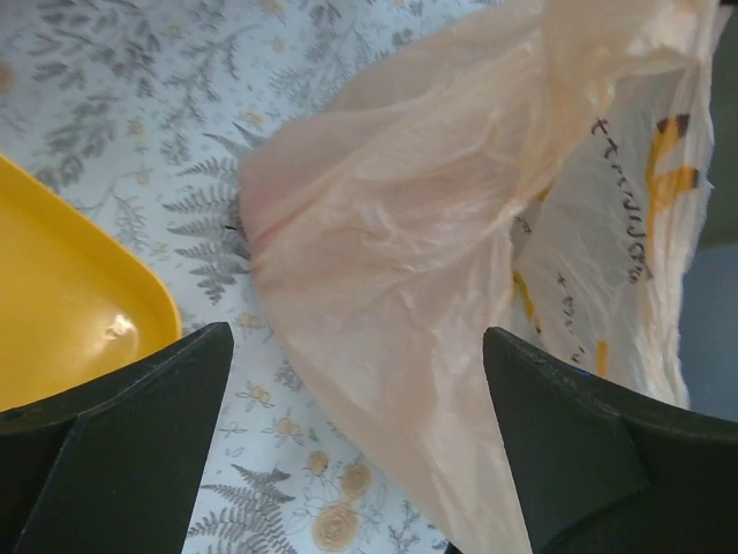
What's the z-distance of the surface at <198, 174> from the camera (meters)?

0.376

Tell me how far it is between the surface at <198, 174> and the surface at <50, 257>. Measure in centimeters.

12.6

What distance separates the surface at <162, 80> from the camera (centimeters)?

37.4

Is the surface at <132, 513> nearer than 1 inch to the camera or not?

No

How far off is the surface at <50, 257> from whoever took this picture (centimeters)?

32.4

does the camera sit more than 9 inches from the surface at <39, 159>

Yes

